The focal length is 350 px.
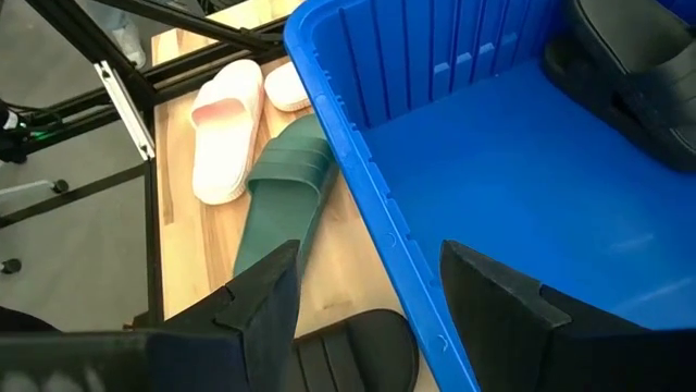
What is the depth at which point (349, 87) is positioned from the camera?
42.0cm

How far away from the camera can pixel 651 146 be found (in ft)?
1.305

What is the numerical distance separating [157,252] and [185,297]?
86 millimetres

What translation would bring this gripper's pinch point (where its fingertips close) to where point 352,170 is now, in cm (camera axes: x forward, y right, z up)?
(13.8, -0.6, 3.4)

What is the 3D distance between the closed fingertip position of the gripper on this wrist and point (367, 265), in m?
0.318

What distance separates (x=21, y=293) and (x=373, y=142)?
1780mm

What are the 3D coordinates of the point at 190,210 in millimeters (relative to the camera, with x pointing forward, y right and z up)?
(505, -222, -26)

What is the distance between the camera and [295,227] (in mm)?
430

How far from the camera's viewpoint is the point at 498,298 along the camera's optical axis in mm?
76

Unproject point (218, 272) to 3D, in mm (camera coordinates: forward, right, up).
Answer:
(452, -164, -102)

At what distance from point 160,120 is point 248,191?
0.883 feet

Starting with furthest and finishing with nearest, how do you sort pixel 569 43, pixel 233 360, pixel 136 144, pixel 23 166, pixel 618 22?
pixel 23 166
pixel 136 144
pixel 569 43
pixel 618 22
pixel 233 360

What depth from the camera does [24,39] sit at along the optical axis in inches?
89.87

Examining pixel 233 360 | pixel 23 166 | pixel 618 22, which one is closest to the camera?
pixel 233 360

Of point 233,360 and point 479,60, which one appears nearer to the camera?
point 233,360

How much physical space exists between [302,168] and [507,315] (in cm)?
36.6

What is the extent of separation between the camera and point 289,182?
0.453 metres

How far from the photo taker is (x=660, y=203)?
38.7 centimetres

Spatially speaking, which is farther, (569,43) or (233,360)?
(569,43)

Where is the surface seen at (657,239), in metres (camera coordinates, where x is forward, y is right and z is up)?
(0.371, 0.331, -0.049)

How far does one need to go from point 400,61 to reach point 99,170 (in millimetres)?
1815

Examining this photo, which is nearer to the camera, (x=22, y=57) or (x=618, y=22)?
(x=618, y=22)

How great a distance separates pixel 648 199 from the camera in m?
0.391

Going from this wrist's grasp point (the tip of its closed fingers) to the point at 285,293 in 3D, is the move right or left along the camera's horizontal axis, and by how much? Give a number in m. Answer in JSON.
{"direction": "left", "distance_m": 0.024}

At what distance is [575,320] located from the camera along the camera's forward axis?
62 millimetres

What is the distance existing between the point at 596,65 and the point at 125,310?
159.7 cm

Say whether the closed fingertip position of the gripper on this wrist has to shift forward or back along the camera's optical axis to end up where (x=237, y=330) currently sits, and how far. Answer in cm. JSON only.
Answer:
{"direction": "back", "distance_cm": 5.2}
